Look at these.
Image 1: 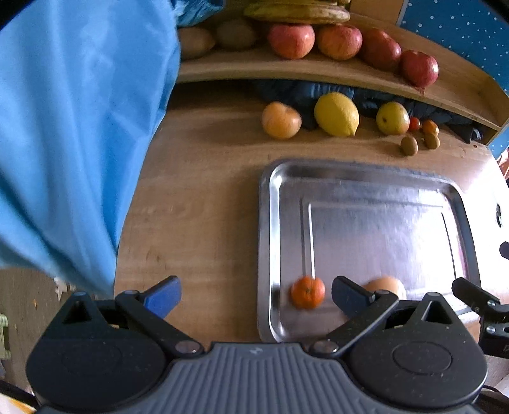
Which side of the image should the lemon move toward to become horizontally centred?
Left.
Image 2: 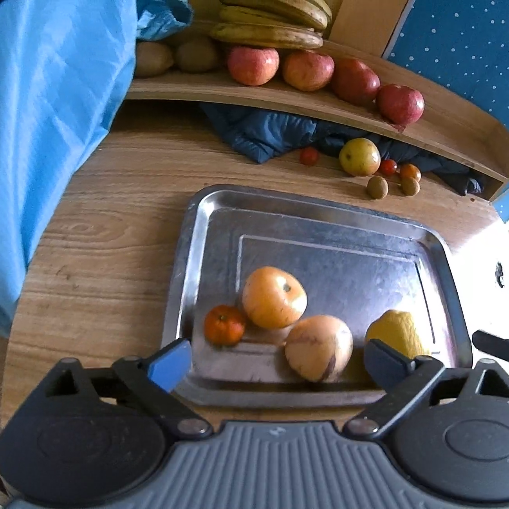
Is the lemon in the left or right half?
Right.
